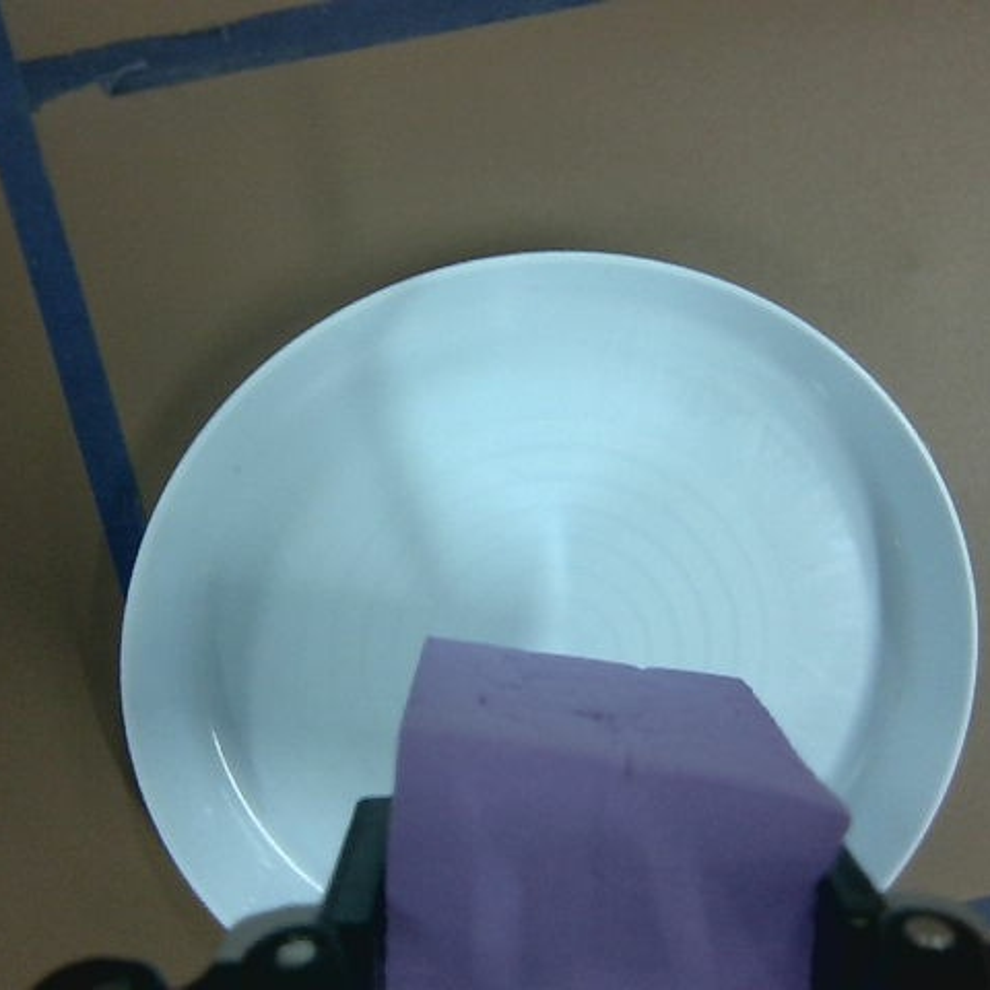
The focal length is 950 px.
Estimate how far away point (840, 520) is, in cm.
22.6
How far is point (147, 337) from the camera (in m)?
0.209
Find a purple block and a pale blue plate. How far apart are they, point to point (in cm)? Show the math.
Purple block: at (599, 823), depth ≈ 12.7 cm
Pale blue plate: at (547, 586), depth ≈ 22.6 cm
Offset in the image plane ≈ 2.2 cm
Depth offset = 22.6 - 12.7 = 9.9 cm
Straight-line distance = √(offset in the image plane² + depth offset²) = √(2.2² + 9.9²) = 10.1 cm
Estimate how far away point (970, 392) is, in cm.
23.0
